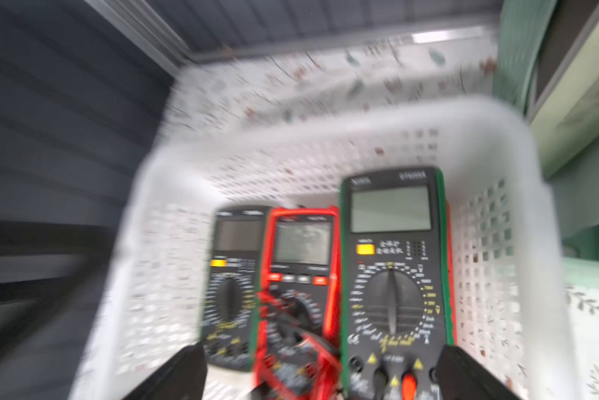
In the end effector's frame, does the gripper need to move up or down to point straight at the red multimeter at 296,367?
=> Down.
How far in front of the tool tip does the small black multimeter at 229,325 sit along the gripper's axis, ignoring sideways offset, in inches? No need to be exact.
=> 5 in.
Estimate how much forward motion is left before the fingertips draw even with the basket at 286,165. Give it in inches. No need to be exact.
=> 7 in.
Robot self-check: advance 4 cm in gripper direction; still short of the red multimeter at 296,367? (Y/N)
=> Y.
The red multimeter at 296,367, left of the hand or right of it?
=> Left.
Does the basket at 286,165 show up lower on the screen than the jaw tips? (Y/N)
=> N.
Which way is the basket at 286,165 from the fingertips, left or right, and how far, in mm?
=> 41 mm to the left.
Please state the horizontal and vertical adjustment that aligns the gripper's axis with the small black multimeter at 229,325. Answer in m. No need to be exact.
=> 0.11 m to the left / 0.14 m down.
